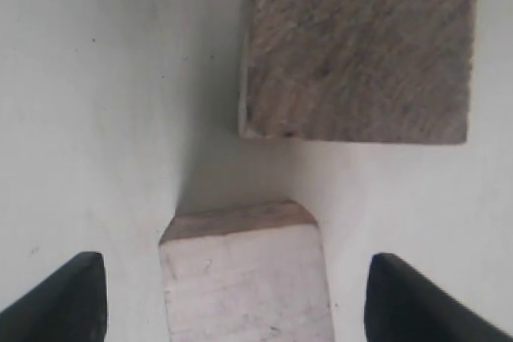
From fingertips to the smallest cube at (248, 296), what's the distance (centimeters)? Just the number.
1.5
